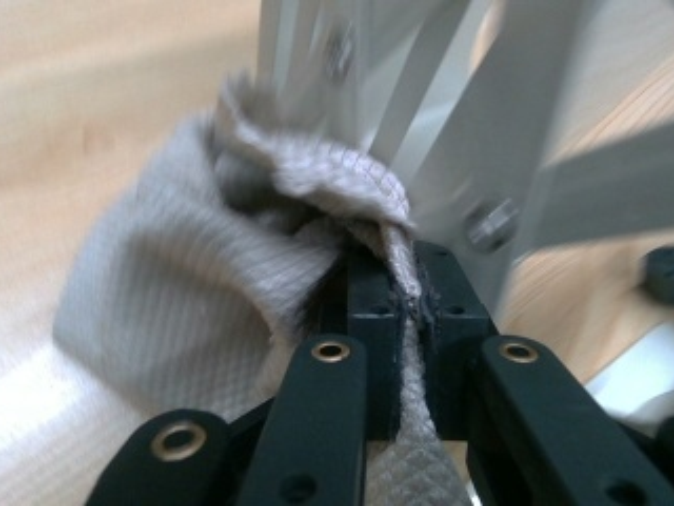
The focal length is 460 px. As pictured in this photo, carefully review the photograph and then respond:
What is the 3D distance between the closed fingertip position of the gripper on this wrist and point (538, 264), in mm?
113

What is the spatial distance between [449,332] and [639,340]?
0.158 metres

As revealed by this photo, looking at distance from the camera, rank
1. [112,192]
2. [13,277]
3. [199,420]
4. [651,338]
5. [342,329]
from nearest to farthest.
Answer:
1. [199,420]
2. [342,329]
3. [13,277]
4. [112,192]
5. [651,338]

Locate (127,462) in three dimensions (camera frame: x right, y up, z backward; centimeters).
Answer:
(-2.5, -2.5, -5.5)

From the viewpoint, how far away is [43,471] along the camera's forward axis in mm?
128

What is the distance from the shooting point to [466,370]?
0.079 m

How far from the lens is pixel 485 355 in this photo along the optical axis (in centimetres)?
7.0

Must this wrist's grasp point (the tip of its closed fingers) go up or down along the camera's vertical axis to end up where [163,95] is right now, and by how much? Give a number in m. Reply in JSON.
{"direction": "up", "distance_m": 0.075}

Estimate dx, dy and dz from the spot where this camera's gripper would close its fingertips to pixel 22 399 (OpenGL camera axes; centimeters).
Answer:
(-10.5, -3.5, -2.2)

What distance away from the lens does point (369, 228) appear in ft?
0.335

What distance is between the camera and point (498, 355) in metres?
0.070

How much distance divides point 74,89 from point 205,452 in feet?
0.605

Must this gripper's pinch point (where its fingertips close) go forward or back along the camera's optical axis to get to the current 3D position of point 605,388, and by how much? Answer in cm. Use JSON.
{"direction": "forward", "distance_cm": 6.2}

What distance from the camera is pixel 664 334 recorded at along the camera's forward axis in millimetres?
194

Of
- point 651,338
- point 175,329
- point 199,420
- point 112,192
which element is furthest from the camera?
point 651,338

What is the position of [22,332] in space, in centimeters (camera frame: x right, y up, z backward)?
(-9.7, -2.4, -14.3)

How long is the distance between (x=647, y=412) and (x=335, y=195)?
162mm

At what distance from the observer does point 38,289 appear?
0.491 feet

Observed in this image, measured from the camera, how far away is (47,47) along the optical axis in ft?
0.640

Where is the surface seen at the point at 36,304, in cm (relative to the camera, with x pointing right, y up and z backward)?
(-9.5, -1.6, -14.8)

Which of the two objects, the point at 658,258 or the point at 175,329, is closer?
the point at 175,329

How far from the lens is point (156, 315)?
12.4 centimetres

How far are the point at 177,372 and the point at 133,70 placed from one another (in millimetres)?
141

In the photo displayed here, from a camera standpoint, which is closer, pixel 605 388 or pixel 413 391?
pixel 413 391

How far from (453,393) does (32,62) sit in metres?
0.209

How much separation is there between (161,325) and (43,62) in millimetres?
140

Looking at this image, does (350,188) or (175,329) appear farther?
(175,329)
